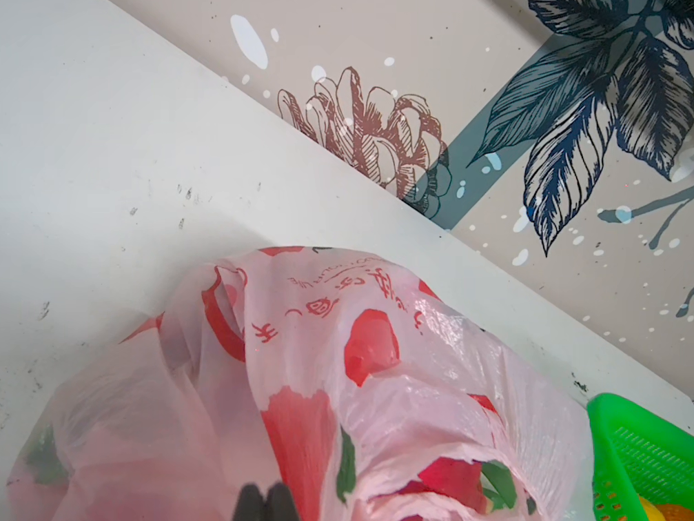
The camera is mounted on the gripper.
[request] How far is the spot at column 655, row 462 from where the picture was taken?
[reply] The z-distance from the camera to the spot at column 655, row 462 is 48.9 centimeters.
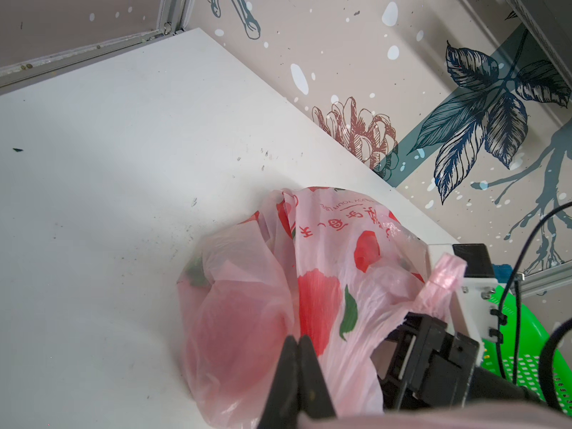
[request] How far is the spot at column 120, row 271 from where the picture was taken?
[reply] The z-distance from the camera to the spot at column 120, row 271 is 21.1 centimeters.
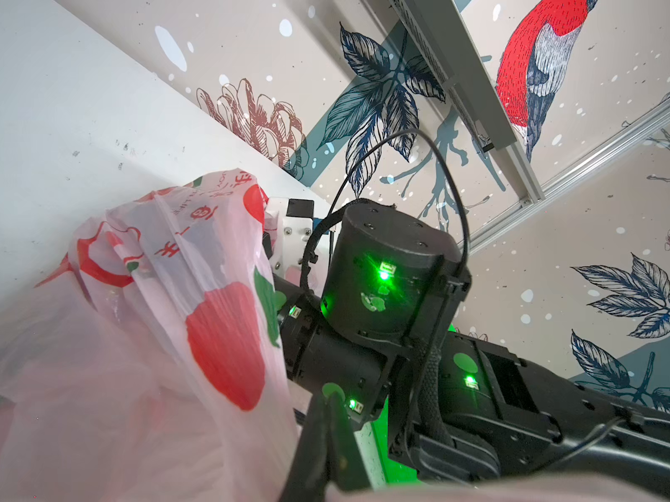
[request] How far is the spot at column 128, row 116 from where the picture was taken?
[reply] The z-distance from the camera to the spot at column 128, row 116 is 37.0 centimeters.
